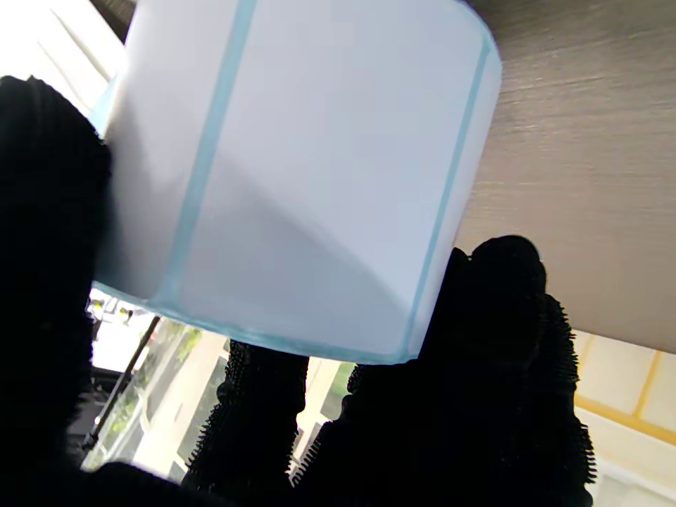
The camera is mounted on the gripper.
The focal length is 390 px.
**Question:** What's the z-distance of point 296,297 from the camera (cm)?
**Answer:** 6.8

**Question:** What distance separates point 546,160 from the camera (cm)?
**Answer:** 15.5

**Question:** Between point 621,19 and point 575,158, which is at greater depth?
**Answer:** point 575,158

